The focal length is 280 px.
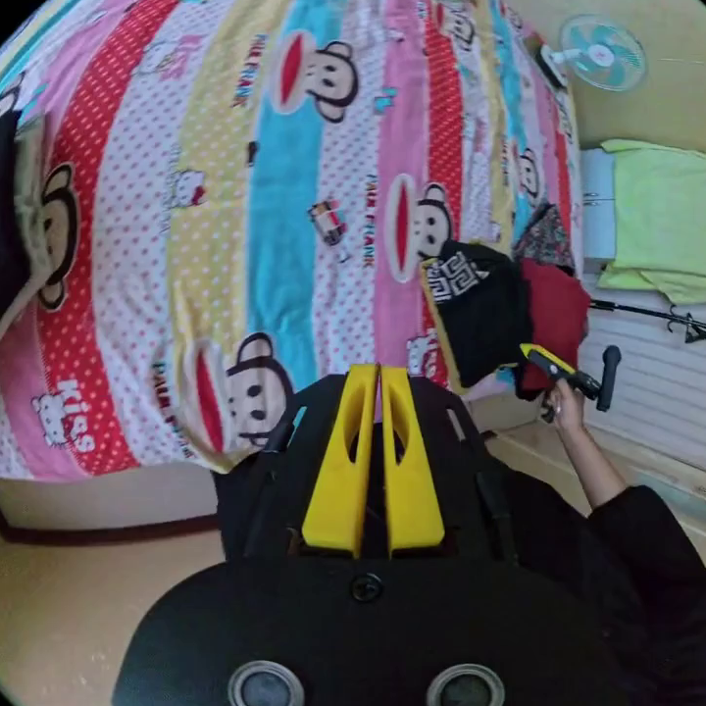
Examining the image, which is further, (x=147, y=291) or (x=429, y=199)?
(x=429, y=199)

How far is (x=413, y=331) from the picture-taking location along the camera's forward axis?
50.7cm

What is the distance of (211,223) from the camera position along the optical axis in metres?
0.319

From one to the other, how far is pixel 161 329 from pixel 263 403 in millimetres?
181

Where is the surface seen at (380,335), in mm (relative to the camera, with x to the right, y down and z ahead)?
(49, -30, 482)

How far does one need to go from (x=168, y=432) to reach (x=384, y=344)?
0.380 m

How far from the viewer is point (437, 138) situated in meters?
0.439

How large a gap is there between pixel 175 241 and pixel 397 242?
1.151ft

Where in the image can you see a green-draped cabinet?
[687, 230]

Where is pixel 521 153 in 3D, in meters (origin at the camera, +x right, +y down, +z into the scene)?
(0.439, -0.559, 0.551)

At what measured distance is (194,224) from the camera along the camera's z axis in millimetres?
308

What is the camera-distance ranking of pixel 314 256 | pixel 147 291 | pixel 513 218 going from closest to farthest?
pixel 147 291 → pixel 314 256 → pixel 513 218

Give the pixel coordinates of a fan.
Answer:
(603, 55)

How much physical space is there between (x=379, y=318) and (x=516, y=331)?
328 millimetres

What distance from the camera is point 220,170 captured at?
0.304 metres

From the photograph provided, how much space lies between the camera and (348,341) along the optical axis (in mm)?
461

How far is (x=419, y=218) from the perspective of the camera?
18.48 inches

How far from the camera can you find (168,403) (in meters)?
0.335

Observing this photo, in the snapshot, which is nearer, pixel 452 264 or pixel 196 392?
pixel 196 392
